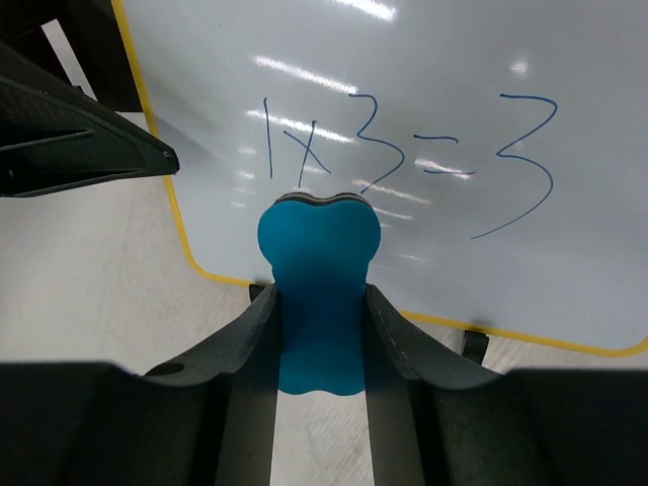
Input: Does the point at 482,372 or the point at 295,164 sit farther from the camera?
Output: The point at 295,164, I'd say.
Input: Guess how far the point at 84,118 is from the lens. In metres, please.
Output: I'd estimate 0.173 m.
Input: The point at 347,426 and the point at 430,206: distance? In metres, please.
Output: The distance is about 0.175 m.
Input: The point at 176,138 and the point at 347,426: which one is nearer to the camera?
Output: The point at 176,138, I think.
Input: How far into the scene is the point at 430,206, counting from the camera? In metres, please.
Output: The camera is 0.234 m from the point at 430,206.
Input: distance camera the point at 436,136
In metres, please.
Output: Close to 0.208 m.
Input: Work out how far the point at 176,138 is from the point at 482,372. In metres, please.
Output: roughly 0.235 m
